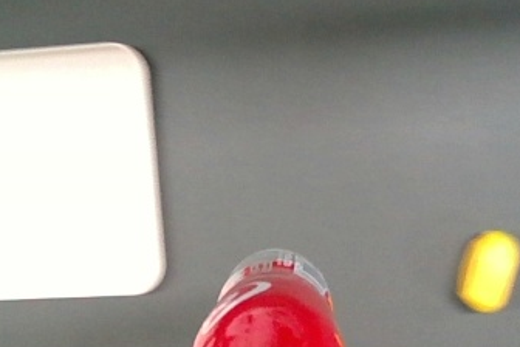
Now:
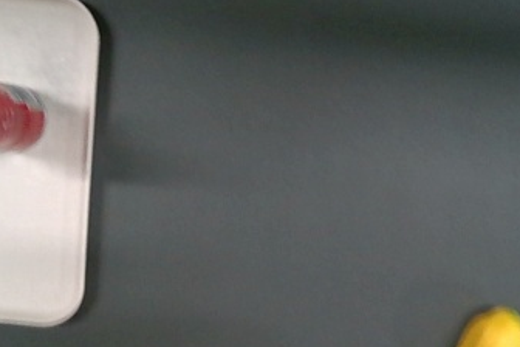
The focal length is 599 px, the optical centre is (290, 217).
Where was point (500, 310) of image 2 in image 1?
[489, 234]
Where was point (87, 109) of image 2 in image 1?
[144, 127]
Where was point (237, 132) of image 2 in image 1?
[259, 125]
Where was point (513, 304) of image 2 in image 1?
[499, 227]
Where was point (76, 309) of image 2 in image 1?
[159, 280]
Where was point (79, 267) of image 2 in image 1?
[156, 247]
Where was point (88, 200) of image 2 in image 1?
[156, 196]
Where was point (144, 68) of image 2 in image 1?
[182, 89]
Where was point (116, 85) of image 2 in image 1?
[163, 106]
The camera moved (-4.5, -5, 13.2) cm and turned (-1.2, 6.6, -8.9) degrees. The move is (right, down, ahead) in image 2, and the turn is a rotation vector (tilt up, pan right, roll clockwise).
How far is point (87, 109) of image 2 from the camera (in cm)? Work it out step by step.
In image 1: (144, 127)
Lens distortion: small
With the camera's turn undone = (144, 127) rotated by (1.2, -6.6, 8.9) degrees = (86, 83)
Disparity in y = 83 - 109 = -26 px
Pixels from centre = 83 - 217 = -134 px
Depth = (focal length * move down - pixels from centre * move ahead) / disparity = (599 * (-5) - (-134) * 13.2) / (-26) = (-2995 - (-1768.8)) / (-26) = -1226.2 / (-26) = 47.2 cm
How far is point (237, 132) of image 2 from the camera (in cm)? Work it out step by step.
In image 1: (259, 125)
Lens distortion: small
With the camera's turn undone = (259, 125) rotated by (1.2, -6.6, 8.9) degrees = (205, 102)
Disparity in x = 205 - 237 = -32 px
Pixels from centre = 205 - 290 = -85 px
Depth = (focal length * move right - pixels from centre * move ahead) / disparity = (599 * (-4.5) - (-85) * 13.2) / (-32) = (-2695.5 - (-1122)) / (-32) = -1573.5 / (-32) = 49.2 cm
